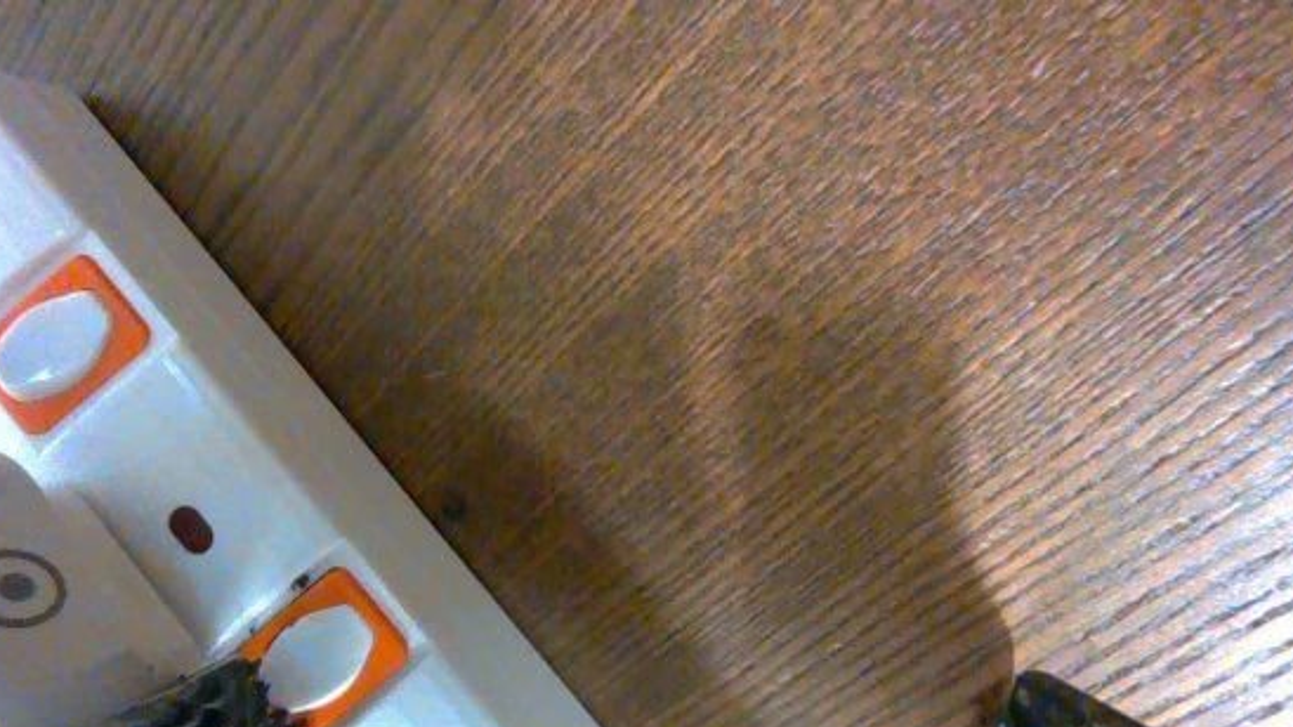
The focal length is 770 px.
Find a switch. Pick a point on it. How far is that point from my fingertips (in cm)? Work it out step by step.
Where the fingertips would meet: at (640, 703), depth ~ 9.5 cm
Switch: at (43, 355), depth ~ 9.9 cm
Forward = object depth - fingertip depth = 9.9 - 9.5 = 0.4 cm
Right of the fingertips ~ -7.8 cm
Down from the fingertips ~ -4.4 cm
Total distance = sqrt(forward**2 + right**2 + down**2) = sqrt(0.4**2 + (-7.8)**2 + (-4.4)**2) = 9.0 cm
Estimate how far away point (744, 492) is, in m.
0.11
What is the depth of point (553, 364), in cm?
11.1
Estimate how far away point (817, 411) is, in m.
0.10
